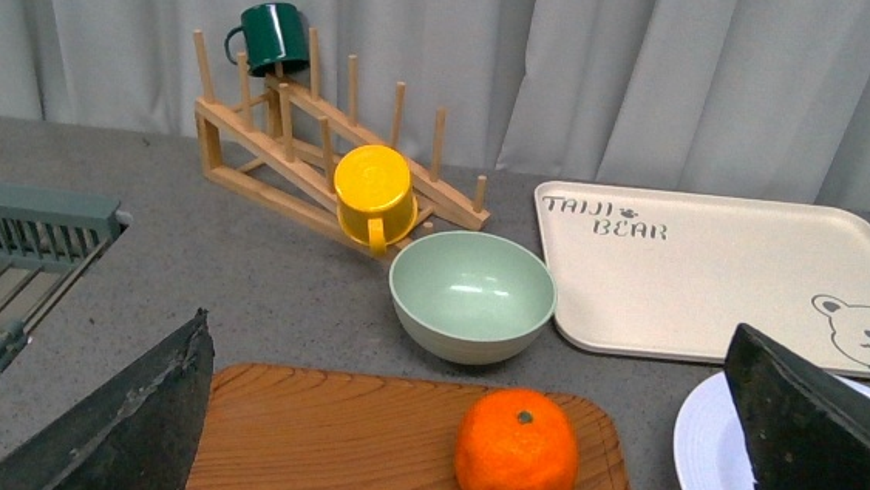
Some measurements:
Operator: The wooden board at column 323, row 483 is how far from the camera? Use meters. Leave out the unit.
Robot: 0.392
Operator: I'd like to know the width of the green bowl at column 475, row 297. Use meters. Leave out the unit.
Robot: 0.131
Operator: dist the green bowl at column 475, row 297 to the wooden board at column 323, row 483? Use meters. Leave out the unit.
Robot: 0.219
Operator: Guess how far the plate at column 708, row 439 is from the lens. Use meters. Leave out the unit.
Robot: 0.415
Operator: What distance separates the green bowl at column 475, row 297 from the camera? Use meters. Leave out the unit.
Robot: 0.549
